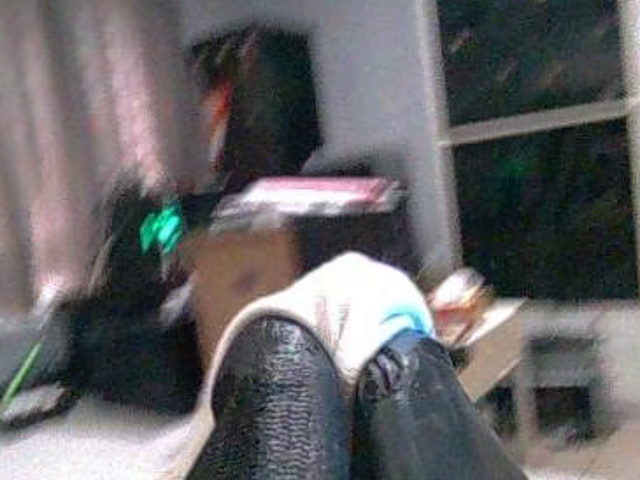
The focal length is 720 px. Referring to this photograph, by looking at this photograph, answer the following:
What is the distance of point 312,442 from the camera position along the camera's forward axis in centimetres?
6.6

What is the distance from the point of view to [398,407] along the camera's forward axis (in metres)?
0.07

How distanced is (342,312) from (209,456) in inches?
1.07

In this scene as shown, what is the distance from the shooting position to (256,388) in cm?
7.2

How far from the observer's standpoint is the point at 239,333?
0.09 meters

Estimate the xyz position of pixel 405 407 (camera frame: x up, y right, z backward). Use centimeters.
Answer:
(-1.7, 0.9, -7.2)

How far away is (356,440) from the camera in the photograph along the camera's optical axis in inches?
2.90

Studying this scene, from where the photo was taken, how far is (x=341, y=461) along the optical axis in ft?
0.22

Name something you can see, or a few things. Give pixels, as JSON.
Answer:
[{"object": "tall white cupboard", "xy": [618, 128]}]

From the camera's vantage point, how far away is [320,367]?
77 millimetres

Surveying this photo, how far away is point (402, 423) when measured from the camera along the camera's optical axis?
0.07 meters

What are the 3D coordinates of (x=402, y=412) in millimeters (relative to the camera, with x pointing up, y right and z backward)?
(-17, 8, -71)
